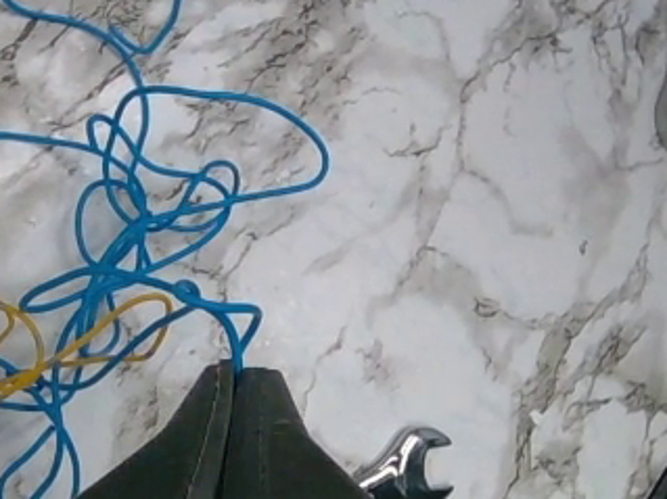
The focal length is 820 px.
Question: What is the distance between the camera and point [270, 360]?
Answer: Around 27.6cm.

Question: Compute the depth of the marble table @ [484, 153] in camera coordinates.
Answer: Somewhere near 35.1cm.

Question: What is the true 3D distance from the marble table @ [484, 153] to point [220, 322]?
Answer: Straight line: 14.5cm.

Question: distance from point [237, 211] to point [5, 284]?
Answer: 8.2cm or so.

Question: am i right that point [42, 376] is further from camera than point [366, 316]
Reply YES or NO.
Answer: NO

